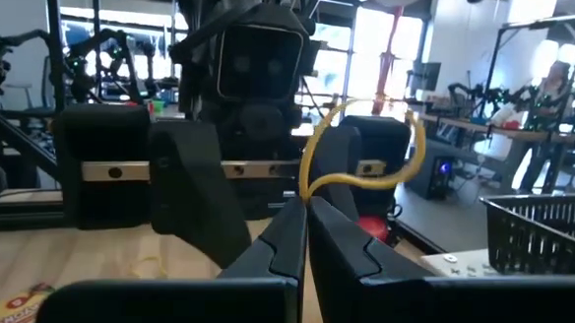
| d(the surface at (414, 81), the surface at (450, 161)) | 1.3m |
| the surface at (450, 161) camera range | 3.3m |
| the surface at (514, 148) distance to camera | 3.0m |
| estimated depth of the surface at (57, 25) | 1.3m |
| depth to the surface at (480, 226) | 2.8m |
